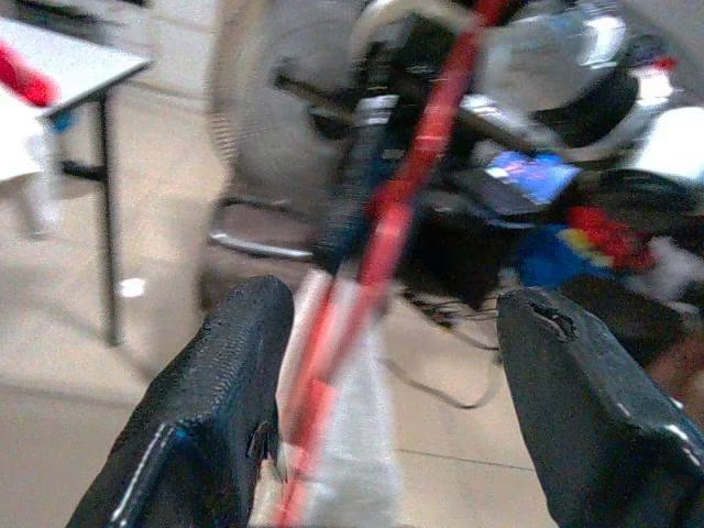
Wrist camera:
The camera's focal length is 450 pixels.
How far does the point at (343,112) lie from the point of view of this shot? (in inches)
approx. 7.3 in
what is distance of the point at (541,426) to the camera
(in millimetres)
approx. 80 mm
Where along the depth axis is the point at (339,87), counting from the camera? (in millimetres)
approx. 190 mm
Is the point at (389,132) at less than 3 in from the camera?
no
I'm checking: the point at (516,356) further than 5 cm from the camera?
yes
